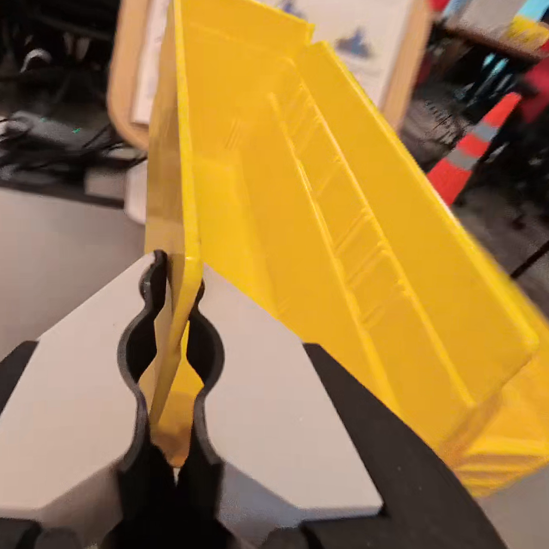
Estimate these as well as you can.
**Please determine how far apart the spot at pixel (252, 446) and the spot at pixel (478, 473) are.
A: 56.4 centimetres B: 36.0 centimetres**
B

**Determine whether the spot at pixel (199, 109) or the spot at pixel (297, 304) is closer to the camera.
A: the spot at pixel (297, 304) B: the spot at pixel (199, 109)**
A

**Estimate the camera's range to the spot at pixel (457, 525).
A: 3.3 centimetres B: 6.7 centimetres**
B

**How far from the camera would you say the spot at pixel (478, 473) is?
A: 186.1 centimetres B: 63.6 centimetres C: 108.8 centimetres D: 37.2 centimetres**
D

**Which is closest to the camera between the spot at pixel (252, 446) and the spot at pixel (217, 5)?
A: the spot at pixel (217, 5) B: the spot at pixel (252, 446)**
B

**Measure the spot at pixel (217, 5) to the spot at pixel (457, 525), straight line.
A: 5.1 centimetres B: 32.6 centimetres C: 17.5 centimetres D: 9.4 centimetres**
B

